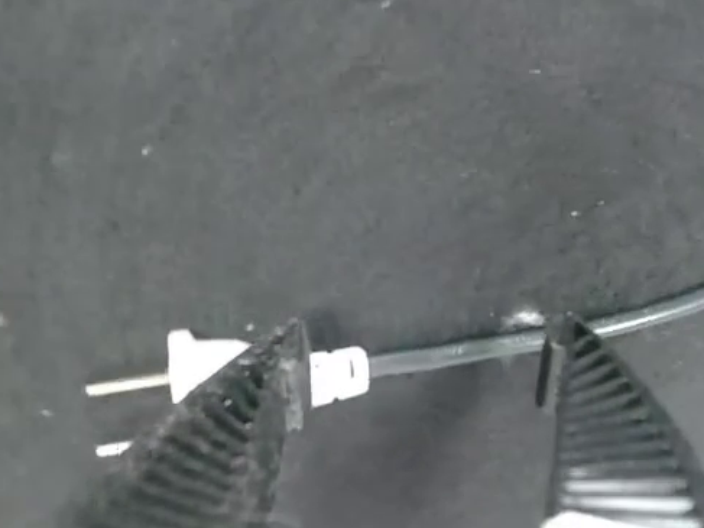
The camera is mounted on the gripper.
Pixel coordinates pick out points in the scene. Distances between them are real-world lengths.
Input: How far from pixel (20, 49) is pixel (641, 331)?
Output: About 14.2 cm, straight-line.
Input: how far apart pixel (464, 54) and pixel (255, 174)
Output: Around 4.4 cm, point to point.
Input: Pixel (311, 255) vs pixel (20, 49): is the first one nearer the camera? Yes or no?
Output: no
